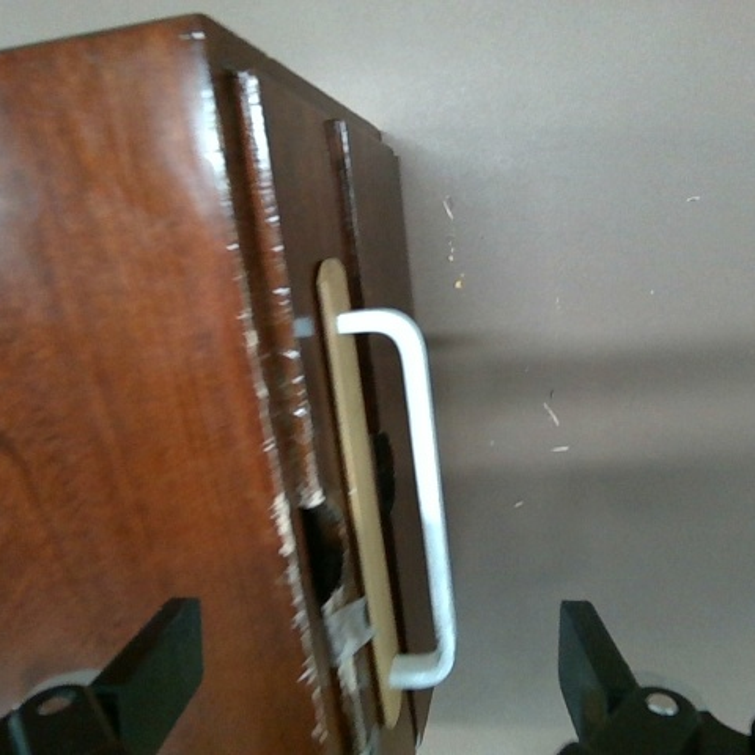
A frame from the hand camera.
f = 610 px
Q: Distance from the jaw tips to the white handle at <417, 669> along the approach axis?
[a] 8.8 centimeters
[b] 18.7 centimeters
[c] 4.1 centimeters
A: a
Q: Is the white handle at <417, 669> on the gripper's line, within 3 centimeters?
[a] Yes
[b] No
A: b
